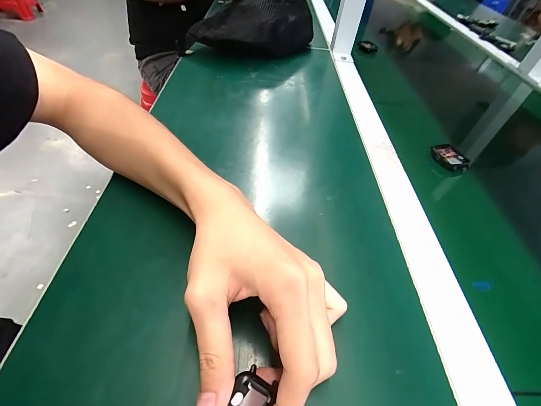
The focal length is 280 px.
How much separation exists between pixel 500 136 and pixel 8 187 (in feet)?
6.612

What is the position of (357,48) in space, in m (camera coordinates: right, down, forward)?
(0.198, -0.350, 0.627)

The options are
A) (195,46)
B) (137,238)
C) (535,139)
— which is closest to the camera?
(137,238)

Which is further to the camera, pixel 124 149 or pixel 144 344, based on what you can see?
pixel 124 149

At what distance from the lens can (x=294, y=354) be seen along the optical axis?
0.149 meters

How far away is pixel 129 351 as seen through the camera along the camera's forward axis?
0.185 meters

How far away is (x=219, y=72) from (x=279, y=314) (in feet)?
1.521

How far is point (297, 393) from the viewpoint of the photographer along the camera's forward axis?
0.479 ft

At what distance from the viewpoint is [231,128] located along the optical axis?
14.86 inches

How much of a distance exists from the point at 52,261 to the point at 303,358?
1.223 metres

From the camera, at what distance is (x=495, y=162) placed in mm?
1094

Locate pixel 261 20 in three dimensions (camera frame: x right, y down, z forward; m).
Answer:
(-0.016, -0.327, 0.496)

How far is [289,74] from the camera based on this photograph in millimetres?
515

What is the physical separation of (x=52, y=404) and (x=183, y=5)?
101.3 centimetres

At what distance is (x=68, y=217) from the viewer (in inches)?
45.00

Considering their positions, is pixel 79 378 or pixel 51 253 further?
pixel 51 253

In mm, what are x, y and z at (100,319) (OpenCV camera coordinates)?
(-124, 85, 202)

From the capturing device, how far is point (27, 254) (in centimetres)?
102.4

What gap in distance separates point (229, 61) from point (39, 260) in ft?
3.392

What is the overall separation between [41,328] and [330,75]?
54.0 centimetres

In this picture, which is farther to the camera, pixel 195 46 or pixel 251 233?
pixel 195 46

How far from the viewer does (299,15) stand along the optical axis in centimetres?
58.2

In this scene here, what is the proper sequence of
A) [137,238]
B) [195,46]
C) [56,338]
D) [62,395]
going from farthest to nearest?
[195,46]
[137,238]
[56,338]
[62,395]
